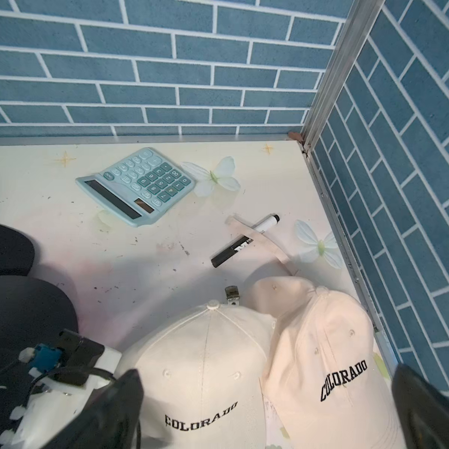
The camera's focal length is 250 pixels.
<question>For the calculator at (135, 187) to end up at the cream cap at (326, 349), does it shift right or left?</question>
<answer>right</answer>
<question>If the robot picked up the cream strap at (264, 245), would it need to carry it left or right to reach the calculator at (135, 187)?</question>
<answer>left</answer>
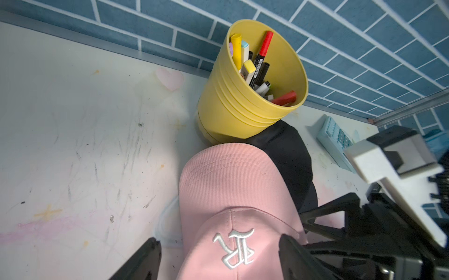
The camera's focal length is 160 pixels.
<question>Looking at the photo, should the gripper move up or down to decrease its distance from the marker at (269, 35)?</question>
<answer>up</answer>
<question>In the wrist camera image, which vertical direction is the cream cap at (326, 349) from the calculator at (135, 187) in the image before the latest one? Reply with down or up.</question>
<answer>down</answer>
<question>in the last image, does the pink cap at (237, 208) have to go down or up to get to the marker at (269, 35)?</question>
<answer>up</answer>
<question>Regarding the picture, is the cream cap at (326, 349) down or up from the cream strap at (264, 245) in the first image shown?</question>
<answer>down</answer>
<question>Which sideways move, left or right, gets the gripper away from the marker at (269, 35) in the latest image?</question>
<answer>left</answer>
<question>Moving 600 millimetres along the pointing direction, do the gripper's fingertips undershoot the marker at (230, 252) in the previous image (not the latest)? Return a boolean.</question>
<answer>false</answer>
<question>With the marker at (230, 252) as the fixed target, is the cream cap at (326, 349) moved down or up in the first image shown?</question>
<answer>up</answer>
